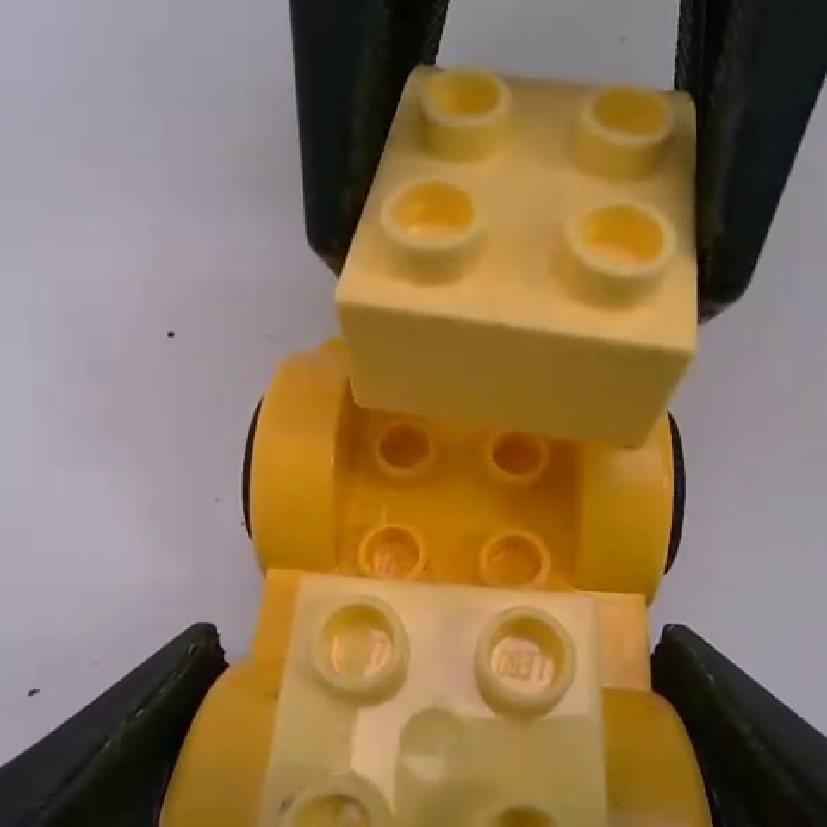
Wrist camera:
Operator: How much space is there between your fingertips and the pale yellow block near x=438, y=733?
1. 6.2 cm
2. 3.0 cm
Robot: 2.
